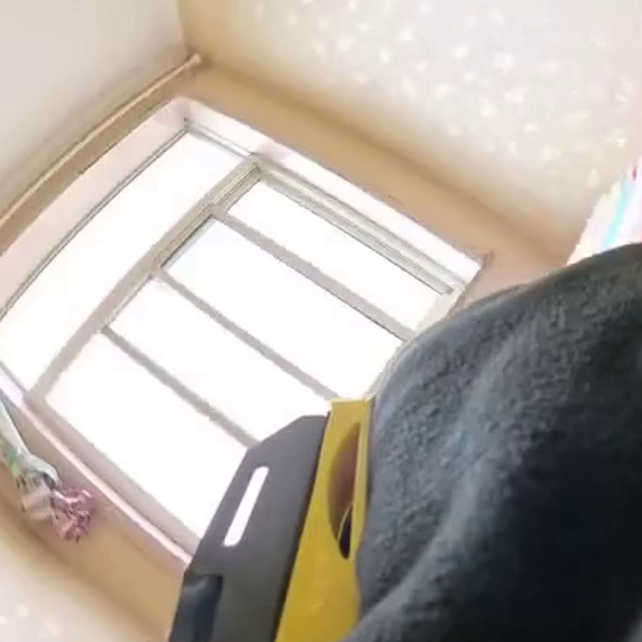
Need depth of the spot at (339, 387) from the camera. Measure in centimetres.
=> 204.7 centimetres.
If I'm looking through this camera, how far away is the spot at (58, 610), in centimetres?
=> 120.2 centimetres.
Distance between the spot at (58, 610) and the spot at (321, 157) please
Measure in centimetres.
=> 232.6 centimetres.
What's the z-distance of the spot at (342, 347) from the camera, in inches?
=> 84.8 inches.
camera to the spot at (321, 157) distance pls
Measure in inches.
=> 92.9 inches.
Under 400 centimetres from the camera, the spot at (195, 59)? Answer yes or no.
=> Yes.
